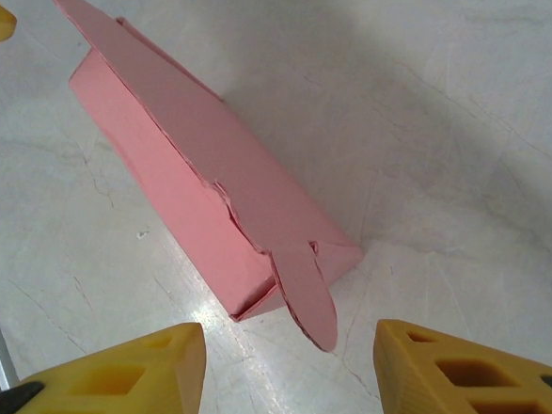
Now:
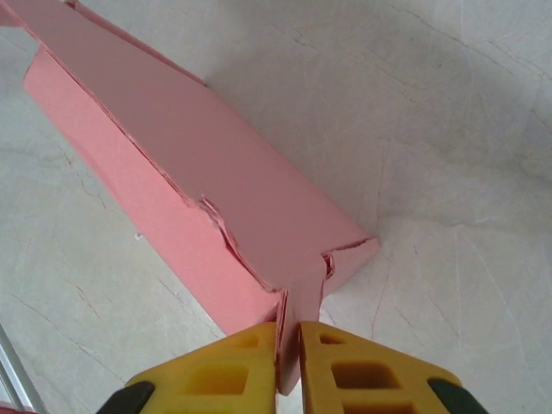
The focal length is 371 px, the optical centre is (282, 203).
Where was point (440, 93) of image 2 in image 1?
[424, 136]
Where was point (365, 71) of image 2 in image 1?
[362, 110]
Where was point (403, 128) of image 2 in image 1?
[390, 162]
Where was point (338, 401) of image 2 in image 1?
on the gripper
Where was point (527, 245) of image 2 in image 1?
[488, 274]
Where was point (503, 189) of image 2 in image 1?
[471, 224]
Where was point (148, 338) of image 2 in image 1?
[136, 332]
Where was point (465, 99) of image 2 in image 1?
[445, 143]
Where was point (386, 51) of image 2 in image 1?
[382, 95]
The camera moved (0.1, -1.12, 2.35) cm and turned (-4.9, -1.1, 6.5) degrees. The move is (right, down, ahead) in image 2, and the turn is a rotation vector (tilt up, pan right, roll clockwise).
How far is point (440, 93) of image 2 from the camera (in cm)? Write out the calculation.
In image 1: (424, 136)
Lens distortion: small
Corrected for the turn = (424, 136) rotated by (4.9, 1.1, -6.5) degrees = (425, 85)
Parallax in x = 425 - 440 = -15 px
Pixels from centre = 425 - 282 = 143 px
Depth = (focal length * move right - pixels from centre * move ahead) / parallax = (371 * 0.1 - 143 * 2.35) / (-15) = (37.1 - 336.05) / (-15) = -298.95 / (-15) = 19.9 cm
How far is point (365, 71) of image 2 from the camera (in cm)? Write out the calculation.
In image 1: (362, 110)
Lens distortion: small
Corrected for the turn = (362, 110) rotated by (4.9, 1.1, -6.5) degrees = (358, 66)
Parallax in x = 358 - 365 = -7 px, too small to triangulate
Estimated depth: about 20.5 cm
